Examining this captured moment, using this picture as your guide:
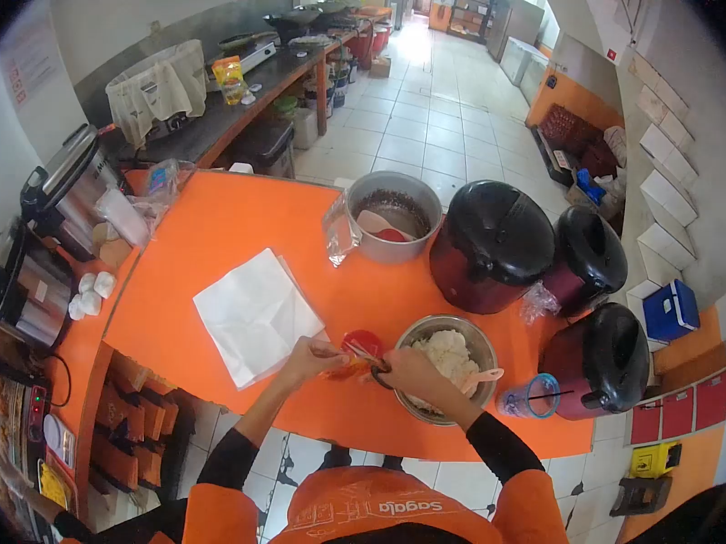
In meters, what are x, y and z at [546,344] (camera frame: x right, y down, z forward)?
(0.586, 0.229, 0.725)

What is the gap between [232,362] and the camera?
56.3 centimetres

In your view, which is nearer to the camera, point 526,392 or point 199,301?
point 526,392

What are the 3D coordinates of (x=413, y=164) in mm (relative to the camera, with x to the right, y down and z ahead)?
(442, -941, 2283)

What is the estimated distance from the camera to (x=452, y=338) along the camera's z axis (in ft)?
1.91

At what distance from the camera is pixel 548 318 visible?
27.59 inches

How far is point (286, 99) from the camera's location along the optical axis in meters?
1.95

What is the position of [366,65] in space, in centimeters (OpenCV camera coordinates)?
(6.6, -268.3, 287.8)

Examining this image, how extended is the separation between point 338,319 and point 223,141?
915 mm

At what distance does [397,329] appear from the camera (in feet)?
2.33

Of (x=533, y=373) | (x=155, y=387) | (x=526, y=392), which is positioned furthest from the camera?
(x=155, y=387)

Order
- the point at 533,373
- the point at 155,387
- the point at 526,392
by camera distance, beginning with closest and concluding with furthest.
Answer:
the point at 526,392 → the point at 533,373 → the point at 155,387

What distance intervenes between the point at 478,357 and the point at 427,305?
0.20 m

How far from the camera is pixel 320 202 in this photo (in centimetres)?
78.1

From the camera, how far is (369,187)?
0.73 m

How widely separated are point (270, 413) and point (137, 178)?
108.6 cm

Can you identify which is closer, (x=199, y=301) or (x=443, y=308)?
(x=199, y=301)

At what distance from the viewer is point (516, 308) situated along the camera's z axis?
0.69 m

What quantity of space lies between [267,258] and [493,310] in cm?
61.0

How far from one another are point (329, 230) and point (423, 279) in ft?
0.92

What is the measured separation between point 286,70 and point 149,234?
1476mm

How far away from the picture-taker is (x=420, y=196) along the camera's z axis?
2.384ft
